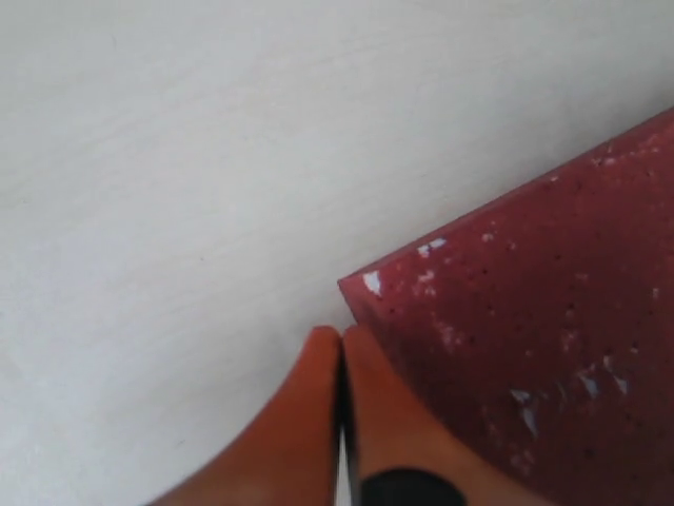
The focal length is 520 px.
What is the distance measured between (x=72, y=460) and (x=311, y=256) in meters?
0.09

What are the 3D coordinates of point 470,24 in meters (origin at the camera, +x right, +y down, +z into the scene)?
(0.049, -0.074, 0.189)

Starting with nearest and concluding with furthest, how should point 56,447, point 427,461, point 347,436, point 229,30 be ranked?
point 427,461 → point 347,436 → point 56,447 → point 229,30

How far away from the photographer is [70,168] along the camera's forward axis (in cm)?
16.1

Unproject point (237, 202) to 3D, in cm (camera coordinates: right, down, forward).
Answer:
(-3.1, -0.9, 16.7)

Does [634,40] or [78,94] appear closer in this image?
[78,94]

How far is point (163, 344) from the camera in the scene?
157 mm

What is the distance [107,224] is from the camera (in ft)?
0.53

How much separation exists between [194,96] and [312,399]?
119mm

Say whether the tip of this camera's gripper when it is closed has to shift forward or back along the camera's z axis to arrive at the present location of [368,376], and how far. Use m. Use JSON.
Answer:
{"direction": "back", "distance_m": 0.028}

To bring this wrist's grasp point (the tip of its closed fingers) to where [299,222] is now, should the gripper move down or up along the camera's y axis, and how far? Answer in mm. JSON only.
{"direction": "up", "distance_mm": 34}

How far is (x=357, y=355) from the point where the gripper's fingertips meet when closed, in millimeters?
22

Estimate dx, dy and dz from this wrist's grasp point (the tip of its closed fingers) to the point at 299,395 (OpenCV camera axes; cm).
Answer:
(-0.7, -0.5, -3.4)

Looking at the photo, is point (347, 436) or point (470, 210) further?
point (470, 210)

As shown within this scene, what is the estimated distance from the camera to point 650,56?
198mm

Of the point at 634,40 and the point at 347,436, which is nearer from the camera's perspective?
the point at 347,436

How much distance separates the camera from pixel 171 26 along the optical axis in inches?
6.80

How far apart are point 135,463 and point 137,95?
0.11 meters

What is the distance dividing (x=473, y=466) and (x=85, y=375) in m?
0.13

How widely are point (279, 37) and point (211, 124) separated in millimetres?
39

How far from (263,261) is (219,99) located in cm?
5.6

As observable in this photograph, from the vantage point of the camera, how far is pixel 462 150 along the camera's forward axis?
181 mm

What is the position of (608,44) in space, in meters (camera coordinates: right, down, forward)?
(0.102, -0.069, 0.196)

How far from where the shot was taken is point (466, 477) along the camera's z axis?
0.206 ft

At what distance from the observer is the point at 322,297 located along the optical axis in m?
0.17

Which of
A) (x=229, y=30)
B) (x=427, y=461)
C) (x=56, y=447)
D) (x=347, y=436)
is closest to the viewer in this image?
(x=427, y=461)

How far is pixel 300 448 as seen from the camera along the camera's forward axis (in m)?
0.07
